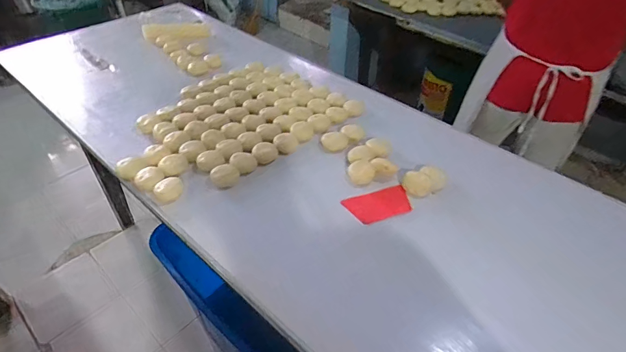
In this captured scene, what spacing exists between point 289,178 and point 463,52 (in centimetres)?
108.6

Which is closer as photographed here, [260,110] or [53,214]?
[260,110]

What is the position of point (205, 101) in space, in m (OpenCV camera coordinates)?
(-0.328, -0.227, 1.146)

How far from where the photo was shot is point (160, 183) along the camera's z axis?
89.3 centimetres

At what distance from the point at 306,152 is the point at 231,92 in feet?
1.176

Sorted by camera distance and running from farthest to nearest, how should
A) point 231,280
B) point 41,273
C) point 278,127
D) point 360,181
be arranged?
point 41,273
point 278,127
point 360,181
point 231,280

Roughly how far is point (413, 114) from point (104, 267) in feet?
4.673

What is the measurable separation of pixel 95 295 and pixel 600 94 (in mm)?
1993

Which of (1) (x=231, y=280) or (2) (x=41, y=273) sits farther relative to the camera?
(2) (x=41, y=273)

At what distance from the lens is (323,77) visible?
1418mm

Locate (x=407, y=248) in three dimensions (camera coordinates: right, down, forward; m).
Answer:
(0.204, 0.156, 0.811)

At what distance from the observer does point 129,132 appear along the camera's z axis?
1.090m

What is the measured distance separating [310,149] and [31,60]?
3.677ft

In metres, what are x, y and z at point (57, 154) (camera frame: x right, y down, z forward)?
(-1.558, -0.133, 2.290)

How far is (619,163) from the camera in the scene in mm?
1866

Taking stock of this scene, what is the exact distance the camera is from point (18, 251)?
1.660 m

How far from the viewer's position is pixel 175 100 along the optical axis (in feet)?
3.899

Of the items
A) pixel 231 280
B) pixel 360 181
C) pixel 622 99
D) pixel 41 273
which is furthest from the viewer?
pixel 41 273

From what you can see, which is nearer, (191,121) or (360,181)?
(360,181)

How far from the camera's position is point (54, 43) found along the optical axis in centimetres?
146.4

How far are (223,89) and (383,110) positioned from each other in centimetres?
54.5

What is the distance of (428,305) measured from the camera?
0.773 metres

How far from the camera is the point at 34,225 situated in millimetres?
1807
